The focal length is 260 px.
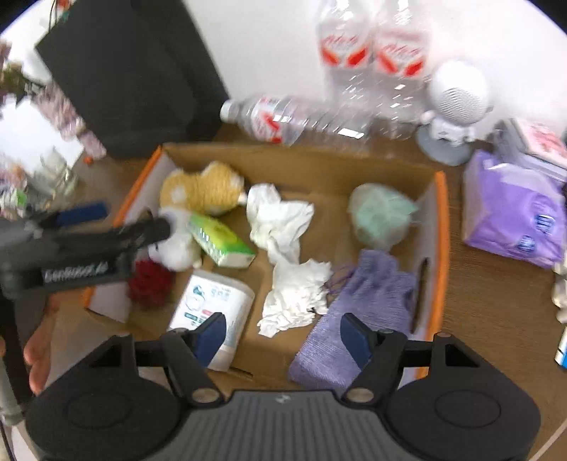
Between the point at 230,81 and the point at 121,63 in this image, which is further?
the point at 230,81

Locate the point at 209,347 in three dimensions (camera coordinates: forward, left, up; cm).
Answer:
(10.5, 3.2, -3.9)

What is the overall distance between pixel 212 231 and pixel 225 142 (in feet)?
0.642

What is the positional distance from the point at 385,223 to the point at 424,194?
0.068 metres

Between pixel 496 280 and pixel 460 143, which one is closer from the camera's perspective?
pixel 496 280

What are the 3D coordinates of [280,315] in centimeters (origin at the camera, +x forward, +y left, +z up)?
(22.1, 0.3, -5.1)

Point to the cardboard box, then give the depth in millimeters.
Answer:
(441,227), 183 millimeters

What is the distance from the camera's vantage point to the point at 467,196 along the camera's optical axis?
237mm

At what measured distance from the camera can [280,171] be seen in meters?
0.279

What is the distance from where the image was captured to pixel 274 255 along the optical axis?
0.260m

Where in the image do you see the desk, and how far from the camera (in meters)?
(496, 301), 0.209 meters

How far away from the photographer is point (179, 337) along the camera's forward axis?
3.40 inches

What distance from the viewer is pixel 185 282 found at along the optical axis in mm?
287

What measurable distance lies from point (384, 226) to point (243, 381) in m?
0.189

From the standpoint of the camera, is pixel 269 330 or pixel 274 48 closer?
pixel 269 330

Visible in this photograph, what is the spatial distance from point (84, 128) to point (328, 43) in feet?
1.584

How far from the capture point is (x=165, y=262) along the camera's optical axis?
0.878ft

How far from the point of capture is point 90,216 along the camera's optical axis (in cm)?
18.7

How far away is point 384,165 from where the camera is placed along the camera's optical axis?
0.224 metres
